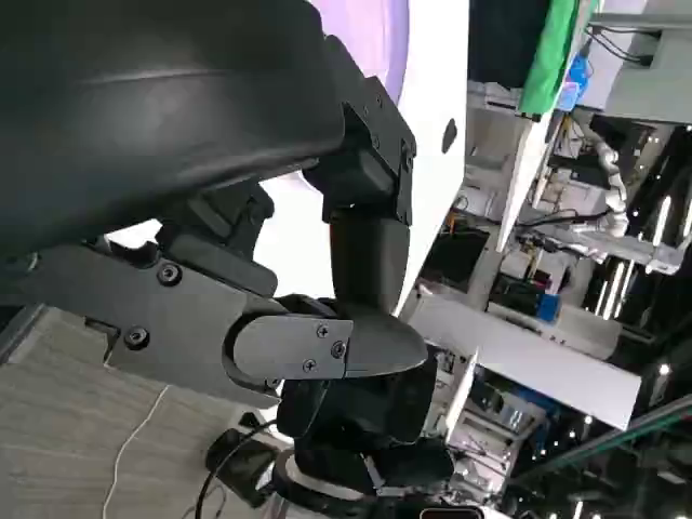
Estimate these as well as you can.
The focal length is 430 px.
Is the distance from the camera to the spot at pixel (575, 118) smaller than the distance from the camera to the spot at pixel (188, 424)?
Answer: nope
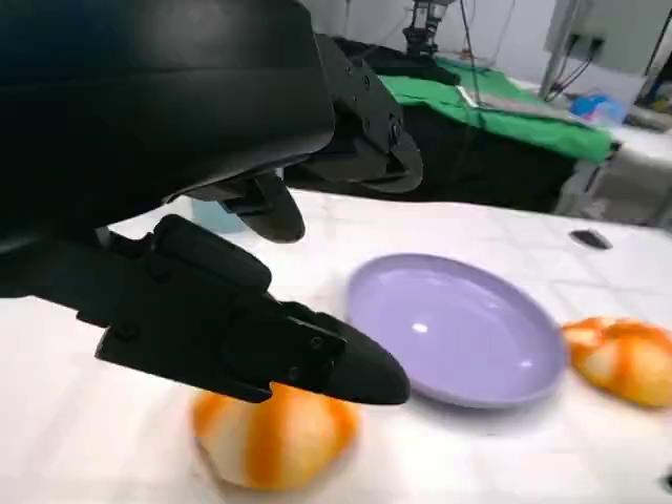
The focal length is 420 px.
Is the distance from the camera to the spot at pixel (361, 462) smaller than the distance from the camera to the spot at pixel (269, 453)?
Answer: nope
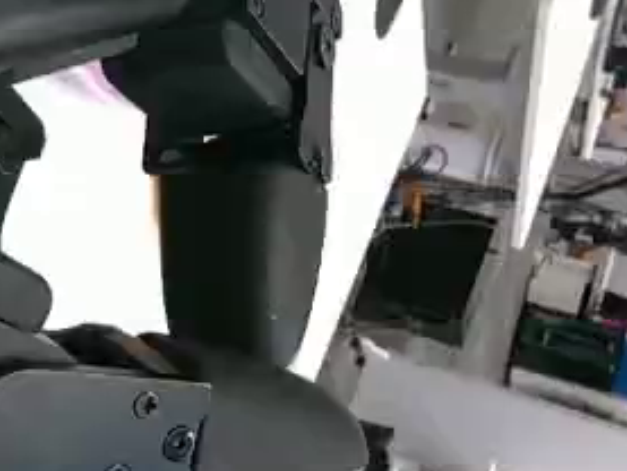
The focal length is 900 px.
Is the distance from the camera to the spot at pixel (456, 320) smaller than the distance from the camera to the spot at pixel (569, 315)?
Answer: yep
